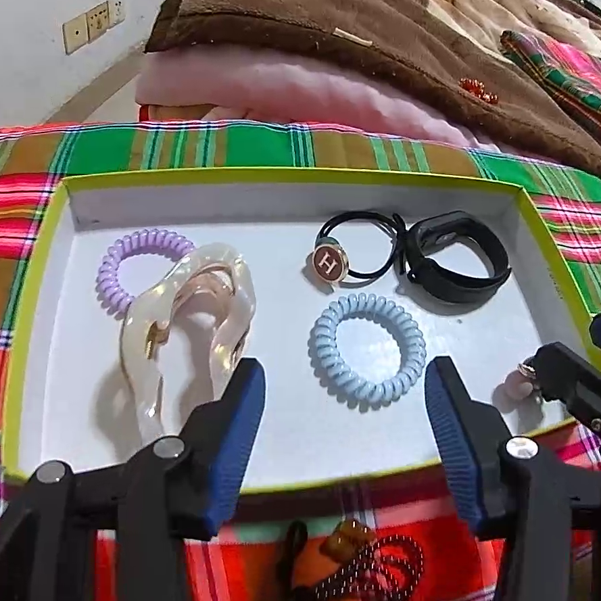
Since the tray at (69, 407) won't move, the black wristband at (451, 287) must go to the left in the image to meet it.
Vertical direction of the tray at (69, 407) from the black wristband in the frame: down
